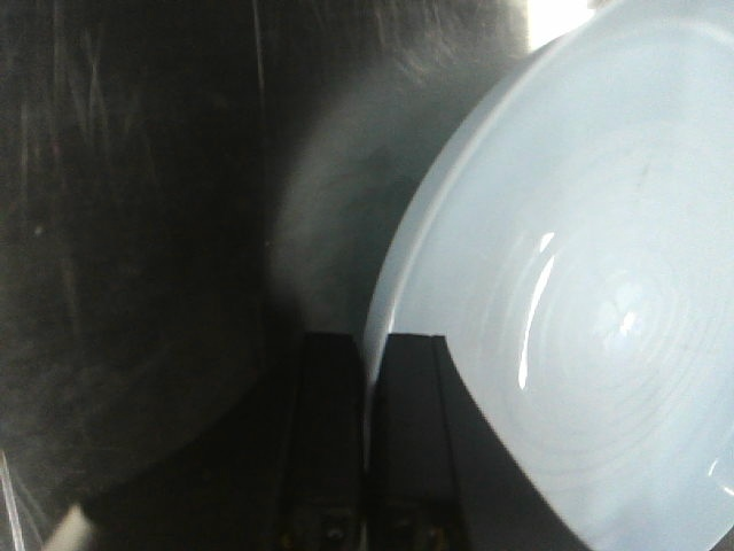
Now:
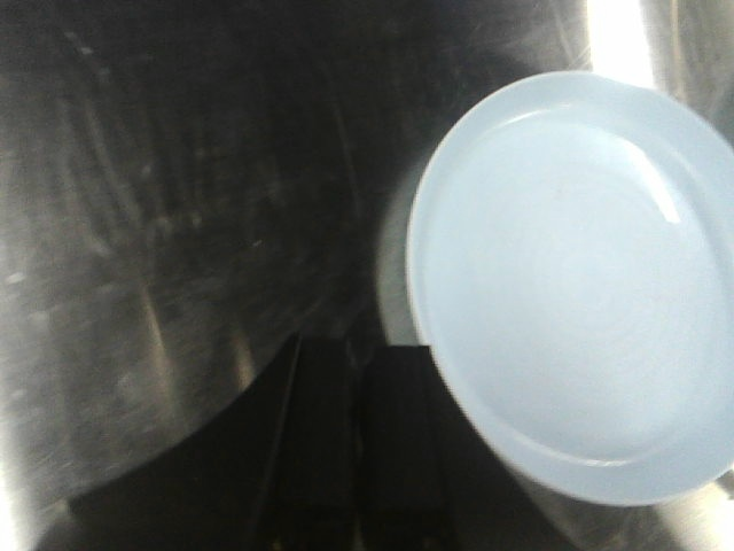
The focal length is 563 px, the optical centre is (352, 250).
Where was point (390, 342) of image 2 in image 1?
hidden
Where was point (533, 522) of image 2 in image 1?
on the gripper
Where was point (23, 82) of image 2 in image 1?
out of view
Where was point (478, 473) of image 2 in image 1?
on the gripper
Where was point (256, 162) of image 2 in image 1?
[33, 51]
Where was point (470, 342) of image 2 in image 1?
hidden
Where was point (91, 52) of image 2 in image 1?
out of view
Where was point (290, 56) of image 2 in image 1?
out of view
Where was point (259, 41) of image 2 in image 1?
out of view
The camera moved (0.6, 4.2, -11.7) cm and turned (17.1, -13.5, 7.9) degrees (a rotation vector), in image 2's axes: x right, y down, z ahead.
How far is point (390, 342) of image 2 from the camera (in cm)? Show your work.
Match in image 1: hidden, so can't triangulate
Depth: about 23.7 cm
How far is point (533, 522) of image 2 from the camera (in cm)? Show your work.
Match in image 1: it moves with the camera, so can't triangulate
Depth: about 6.8 cm
